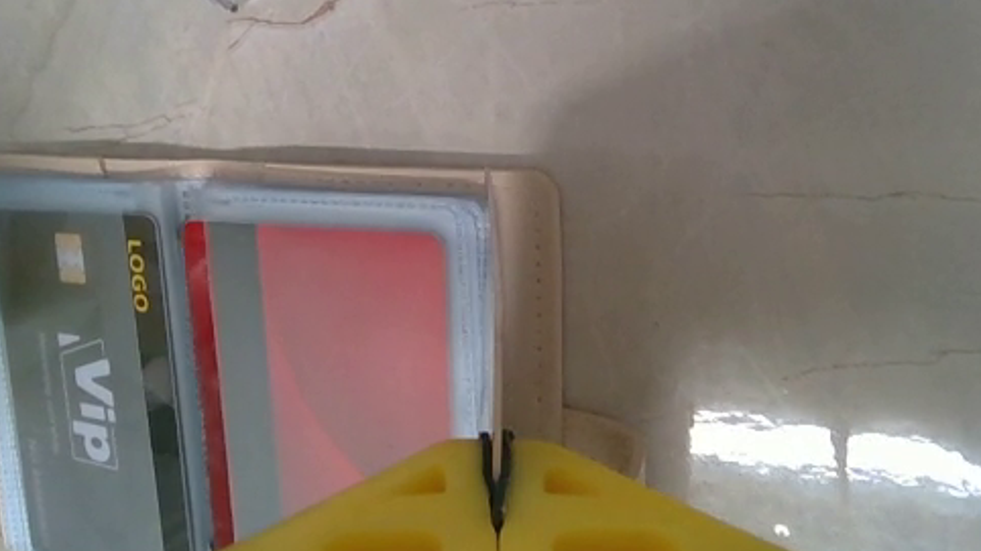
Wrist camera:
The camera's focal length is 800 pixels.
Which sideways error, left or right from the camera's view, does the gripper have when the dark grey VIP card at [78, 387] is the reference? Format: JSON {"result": "right"}
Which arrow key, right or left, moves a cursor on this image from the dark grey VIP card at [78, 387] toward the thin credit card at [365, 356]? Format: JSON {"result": "right"}
